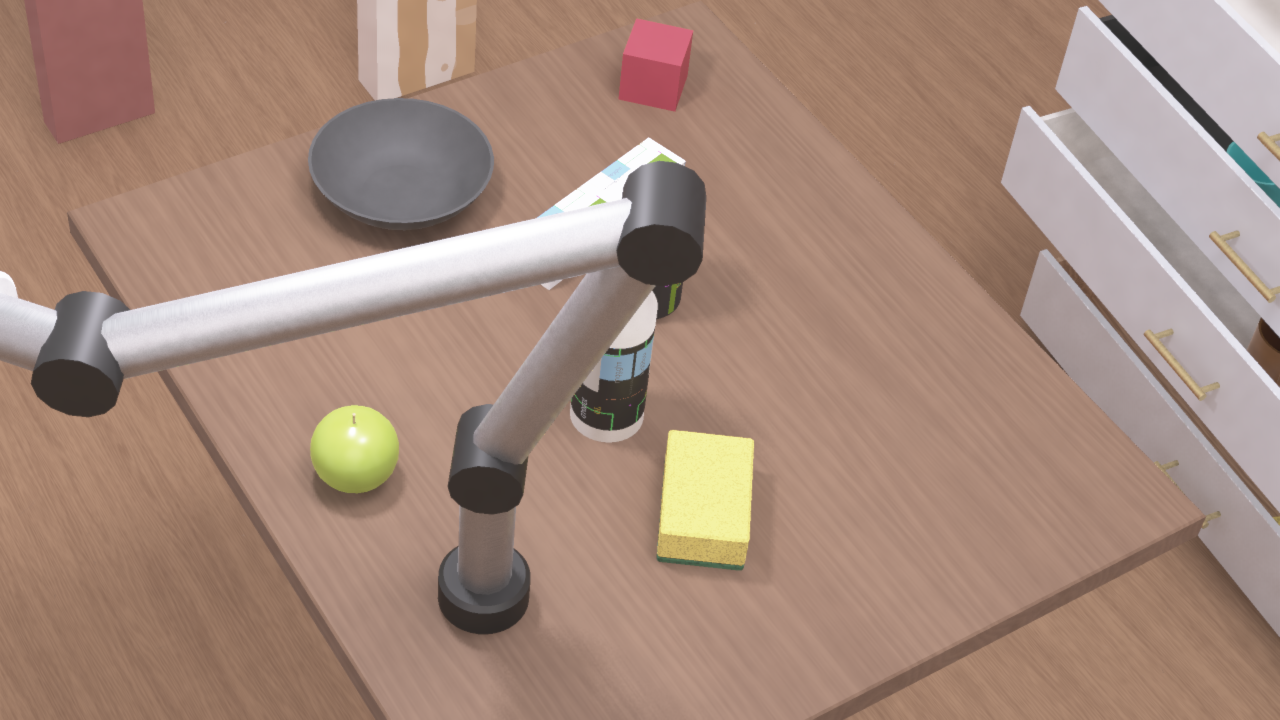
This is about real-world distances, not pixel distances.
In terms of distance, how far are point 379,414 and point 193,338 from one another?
0.39 m

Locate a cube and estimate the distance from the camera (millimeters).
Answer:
(655, 64), 2016 millimeters

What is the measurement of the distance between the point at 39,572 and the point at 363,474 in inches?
46.55

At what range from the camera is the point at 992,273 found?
126.45 inches

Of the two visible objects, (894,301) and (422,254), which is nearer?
(422,254)

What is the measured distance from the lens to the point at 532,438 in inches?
57.86

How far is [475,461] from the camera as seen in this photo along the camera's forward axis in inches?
58.37

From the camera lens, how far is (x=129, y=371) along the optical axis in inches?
51.88

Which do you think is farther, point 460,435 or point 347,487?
point 347,487

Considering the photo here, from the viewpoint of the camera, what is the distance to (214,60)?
3396mm

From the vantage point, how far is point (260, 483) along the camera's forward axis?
1.70 metres

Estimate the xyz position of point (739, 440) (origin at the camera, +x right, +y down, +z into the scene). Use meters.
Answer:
(0.081, 0.065, 1.723)

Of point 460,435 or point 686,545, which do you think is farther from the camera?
point 686,545

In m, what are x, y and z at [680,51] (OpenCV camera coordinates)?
(0.039, -0.295, 2.026)

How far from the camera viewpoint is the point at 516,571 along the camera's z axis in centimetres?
162.0

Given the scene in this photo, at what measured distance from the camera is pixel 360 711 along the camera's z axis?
2597mm

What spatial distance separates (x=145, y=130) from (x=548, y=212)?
1560mm

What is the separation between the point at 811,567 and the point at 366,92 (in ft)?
6.15
